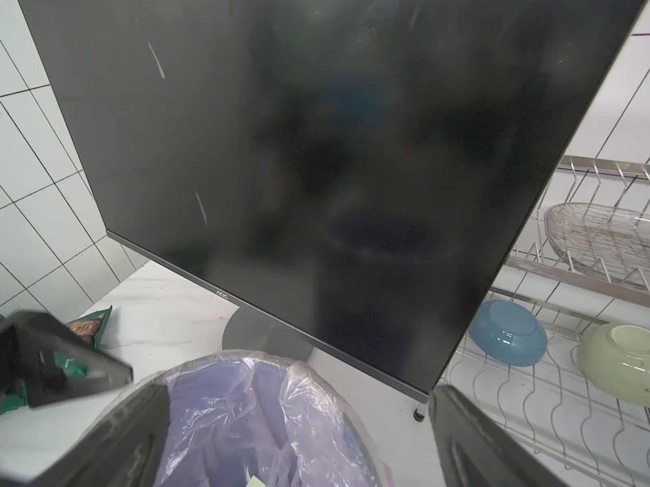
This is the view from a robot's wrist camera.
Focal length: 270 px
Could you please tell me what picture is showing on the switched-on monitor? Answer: The monitor actually appears to be switched off, with a dark screen showing only reflections.
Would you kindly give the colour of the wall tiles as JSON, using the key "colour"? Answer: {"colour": "white"}
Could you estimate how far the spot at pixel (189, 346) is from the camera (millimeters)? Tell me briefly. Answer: Maybe 560 mm.
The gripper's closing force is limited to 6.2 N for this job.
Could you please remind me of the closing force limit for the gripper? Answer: The gripper's closing force is limited to 6.2 N.
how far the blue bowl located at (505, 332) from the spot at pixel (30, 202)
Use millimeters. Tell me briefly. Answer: Around 948 mm, point to point.
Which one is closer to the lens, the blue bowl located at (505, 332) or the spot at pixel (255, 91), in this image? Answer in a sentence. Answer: The spot at pixel (255, 91) is nearer.
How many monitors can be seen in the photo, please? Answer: Just one monitor.
